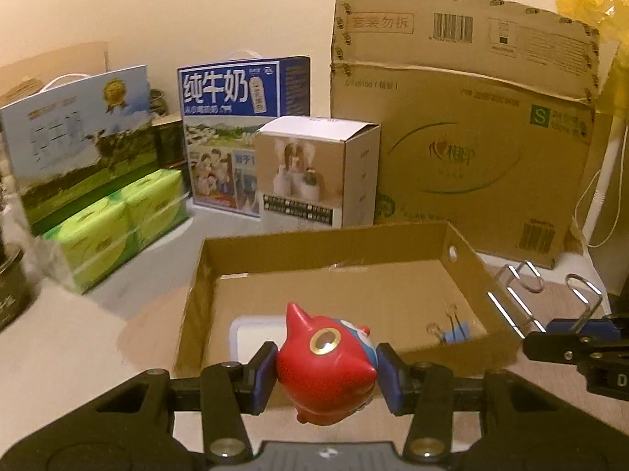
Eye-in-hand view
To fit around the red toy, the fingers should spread 0.04m.
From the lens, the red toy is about 0.13m away.
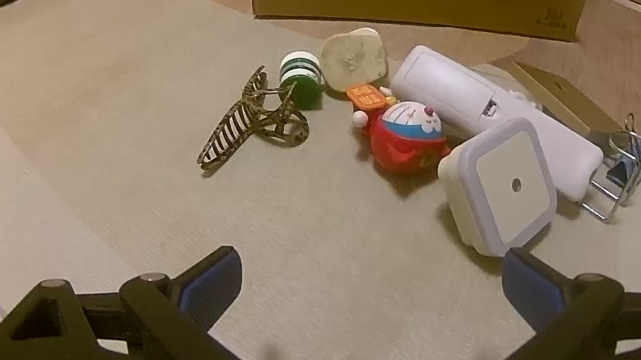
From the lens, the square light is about 0.23m away.
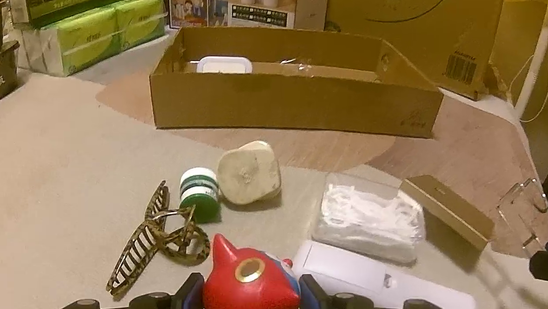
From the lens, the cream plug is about 0.26m away.
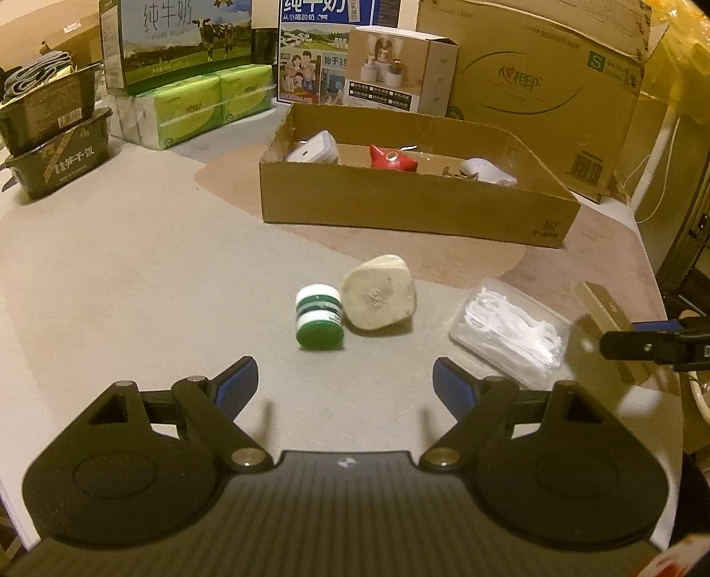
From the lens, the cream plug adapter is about 0.22m away.
